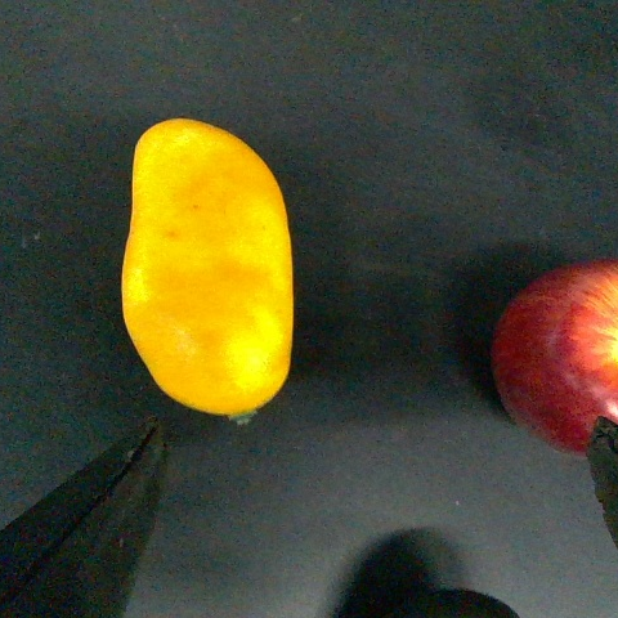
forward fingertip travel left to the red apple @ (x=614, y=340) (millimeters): 70
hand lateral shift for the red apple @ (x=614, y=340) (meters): right 0.090
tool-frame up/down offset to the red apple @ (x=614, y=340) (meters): down 0.024
